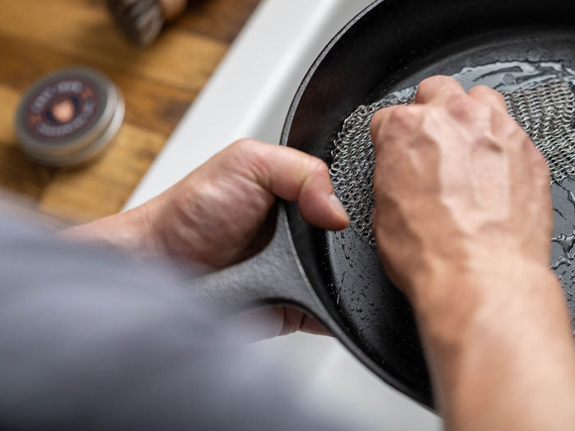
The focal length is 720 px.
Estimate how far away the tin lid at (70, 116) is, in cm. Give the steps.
Edges: (14, 116), (124, 116)
Physical size ~ 11.3 cm
Size in pixels = 124 - 14 = 110 px
Depth = focal length * physical size / size in pixels = 720 * 11.3 / 110 = 74.0 cm
